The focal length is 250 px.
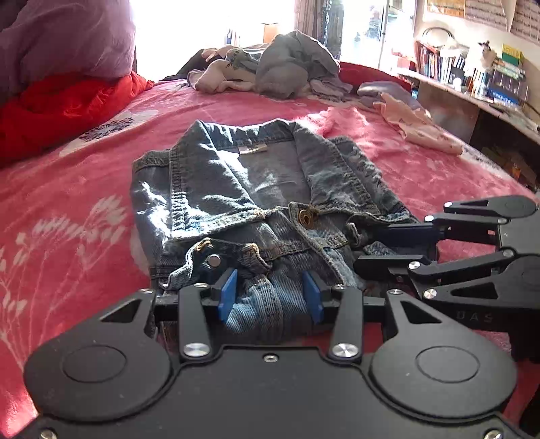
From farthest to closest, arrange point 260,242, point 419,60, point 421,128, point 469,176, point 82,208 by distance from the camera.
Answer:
point 419,60 > point 421,128 > point 469,176 > point 82,208 > point 260,242

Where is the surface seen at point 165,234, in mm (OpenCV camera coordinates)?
(-72, 11, 161)

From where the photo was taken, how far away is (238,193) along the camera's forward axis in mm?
201

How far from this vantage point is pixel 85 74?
371 mm

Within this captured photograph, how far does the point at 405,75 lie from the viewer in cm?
127.3

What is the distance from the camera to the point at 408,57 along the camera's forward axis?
1.33 meters

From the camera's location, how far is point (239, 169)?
0.753 feet

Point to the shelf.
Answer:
[473,81]

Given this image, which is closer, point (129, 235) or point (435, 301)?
point (435, 301)

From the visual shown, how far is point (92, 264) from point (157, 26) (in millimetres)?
3431

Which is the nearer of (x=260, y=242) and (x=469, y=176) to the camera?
(x=260, y=242)

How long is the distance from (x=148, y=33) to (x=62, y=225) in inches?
131.74

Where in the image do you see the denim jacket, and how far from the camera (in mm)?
(270, 203), 207 mm

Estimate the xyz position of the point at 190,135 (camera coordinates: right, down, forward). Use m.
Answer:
(-0.080, -0.081, 0.230)

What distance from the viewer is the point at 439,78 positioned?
46.88 inches

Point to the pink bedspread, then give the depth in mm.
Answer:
[68, 209], 200 mm

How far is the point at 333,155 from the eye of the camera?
25.5 cm

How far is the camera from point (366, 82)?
0.63m

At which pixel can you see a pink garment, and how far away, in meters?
[415, 125], 0.449 meters

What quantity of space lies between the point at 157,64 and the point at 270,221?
3372mm

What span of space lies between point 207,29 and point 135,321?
3.61 meters
